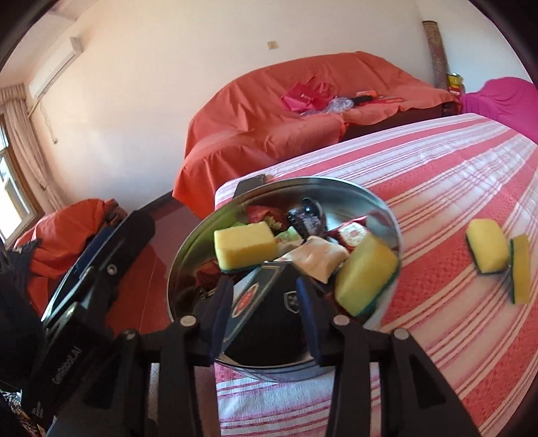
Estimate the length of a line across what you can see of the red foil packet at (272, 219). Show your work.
Real span ~ 7.5 cm
Endpoints: (245, 208), (289, 226)
Span in the image = sqrt((289 - 245)**2 + (226 - 208)**2) = 48 px
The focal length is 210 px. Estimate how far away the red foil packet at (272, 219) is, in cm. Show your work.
Distance = focal length * real span / span in the image = 210 * 7.5 / 48 = 32.8 cm
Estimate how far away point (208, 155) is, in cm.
91.5
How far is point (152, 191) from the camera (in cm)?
194.2
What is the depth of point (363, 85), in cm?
125.4
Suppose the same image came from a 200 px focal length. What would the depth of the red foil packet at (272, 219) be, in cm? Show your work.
Distance = focal length * real span / span in the image = 200 * 7.5 / 48 = 31.2 cm
